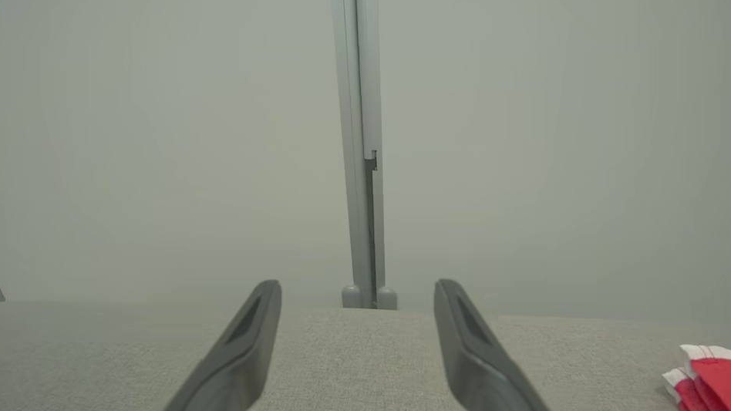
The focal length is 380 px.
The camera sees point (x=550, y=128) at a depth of 612 mm.
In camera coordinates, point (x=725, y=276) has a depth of 614 mm.
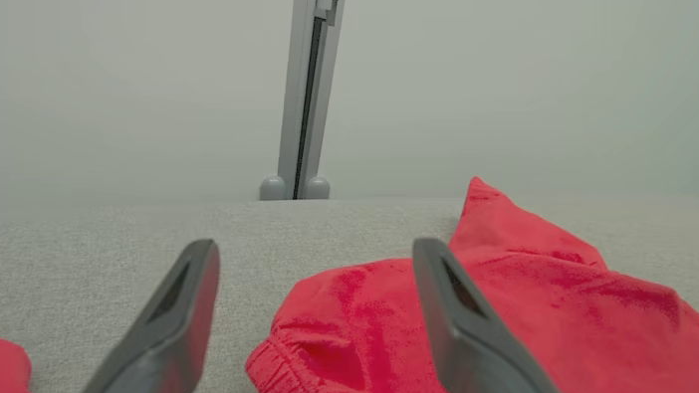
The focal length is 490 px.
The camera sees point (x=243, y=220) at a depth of 379 mm.
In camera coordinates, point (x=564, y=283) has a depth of 259 mm.
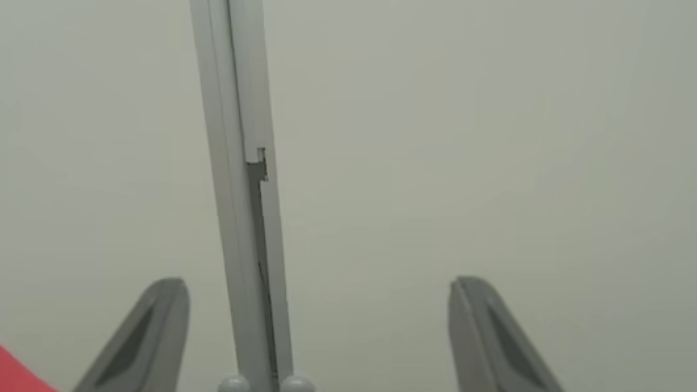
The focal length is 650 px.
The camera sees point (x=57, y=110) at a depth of 654 mm.
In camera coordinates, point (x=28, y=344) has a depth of 711 mm.
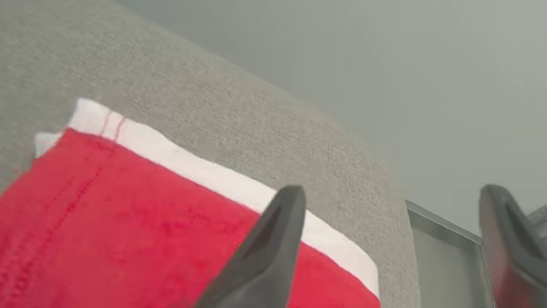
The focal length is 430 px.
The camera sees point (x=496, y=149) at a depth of 645 mm.
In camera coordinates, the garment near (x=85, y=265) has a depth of 143 mm.
